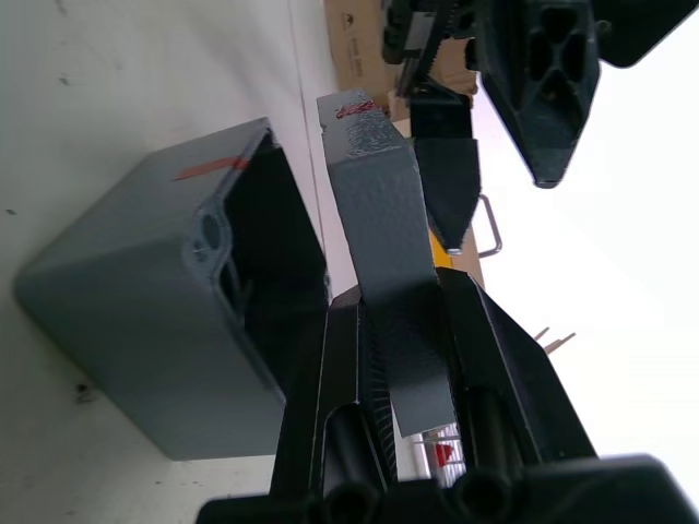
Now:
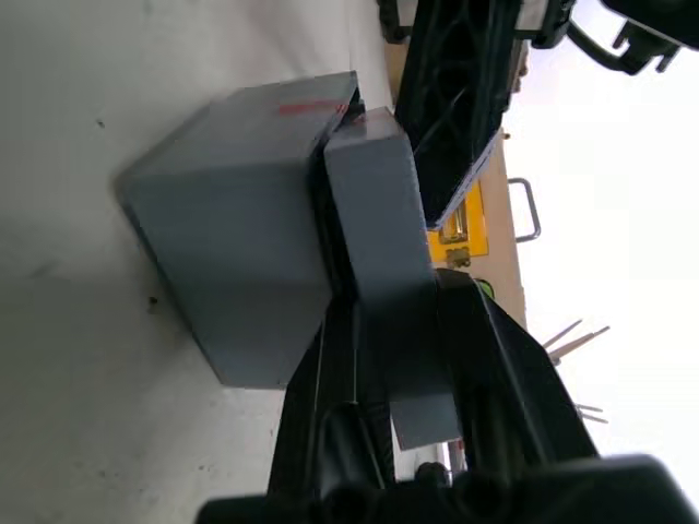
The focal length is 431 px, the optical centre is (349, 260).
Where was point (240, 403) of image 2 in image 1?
[193, 472]
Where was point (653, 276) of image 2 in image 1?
[611, 281]
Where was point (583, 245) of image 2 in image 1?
[544, 255]
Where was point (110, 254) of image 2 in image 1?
[24, 350]
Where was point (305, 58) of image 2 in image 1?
[248, 102]
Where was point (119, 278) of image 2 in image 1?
[36, 374]
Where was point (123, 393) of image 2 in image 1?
[46, 498]
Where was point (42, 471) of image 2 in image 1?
out of view
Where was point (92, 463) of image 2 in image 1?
out of view
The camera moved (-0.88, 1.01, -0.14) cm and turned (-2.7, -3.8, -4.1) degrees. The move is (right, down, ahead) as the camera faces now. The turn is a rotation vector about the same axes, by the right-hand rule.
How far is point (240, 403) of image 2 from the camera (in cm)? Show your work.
Same point in image 1: (193, 472)
Lens distortion: small
Corrected for the turn = (193, 472) rotated by (2.7, 3.8, 4.1) degrees = (214, 433)
Shift in y = 433 - 403 = 30 px
Pixels from centre = 433 - 260 = 173 px
Depth = (focal length × move down - pixels from centre × move ahead) / shift = (431 × 1.01 - 173 × (-0.14)) / 30 = (435.31 - (-24.22)) / 30 = 459.53 / 30 = 15.3 cm
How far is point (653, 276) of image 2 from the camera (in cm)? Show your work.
Same point in image 1: (611, 281)
Lens distortion: small
Corrected for the turn = (611, 281) rotated by (2.7, 3.8, 4.1) degrees = (650, 282)
Shift in y = 282 - 276 = 6 px, too small to triangulate
Estimated depth ≈ 76.7 cm
